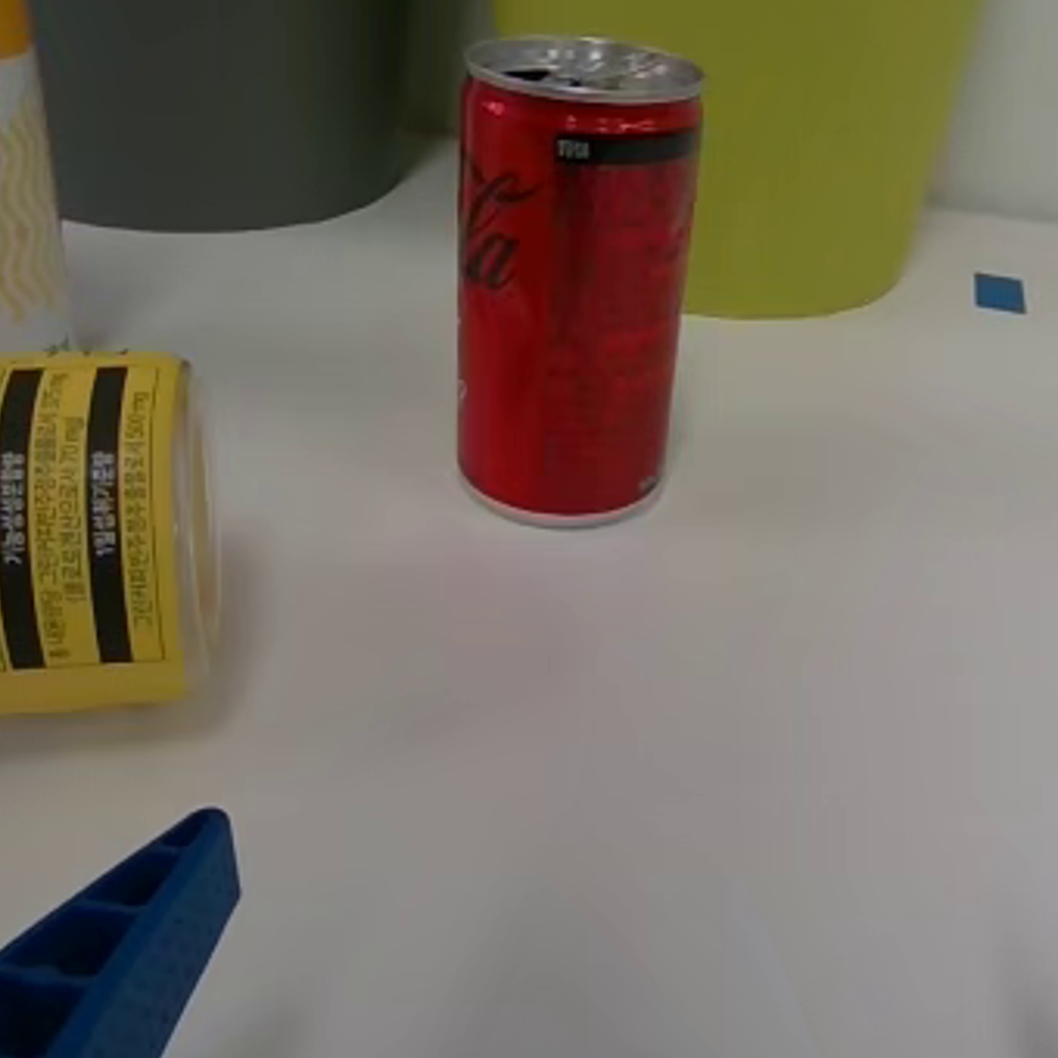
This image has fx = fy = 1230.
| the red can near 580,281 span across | 5.0 cm |
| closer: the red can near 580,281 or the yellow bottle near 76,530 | the yellow bottle |
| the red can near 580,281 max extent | 11.1 cm |
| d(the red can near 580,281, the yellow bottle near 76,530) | 11.3 cm |
